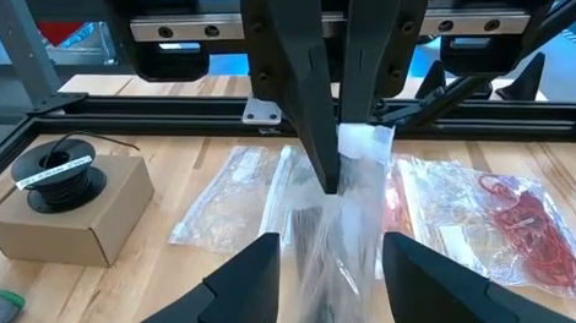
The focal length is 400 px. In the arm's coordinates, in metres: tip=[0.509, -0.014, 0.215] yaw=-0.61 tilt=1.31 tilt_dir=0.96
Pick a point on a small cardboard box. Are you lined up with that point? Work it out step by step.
Small cardboard box: pixel (74, 236)
Going straight down, the gripper lands at: (334, 299)
Error right in the image ≈ -0.206 m
Error up in the image ≈ 0.173 m
Image right, in the arm's axes = (cos(yaw), sin(yaw)) = (cos(-0.61), sin(-0.61)) = (0.820, -0.573)
Image up, in the arm's axes = (-sin(yaw), cos(yaw)) = (0.573, 0.820)
Move = error right · image right + error up · image up = -0.206 · (0.820, -0.573) + 0.173 · (0.573, 0.820) = (-0.070, 0.260) m
Target = tip + move = (0.509, -0.014) + (-0.070, 0.260) = (0.439, 0.246) m
Distance to move = √((-0.070)² + 0.260²) = 0.269 m
Lined up (within 0.02 m)? 0.269 ≥ 0.02, so no
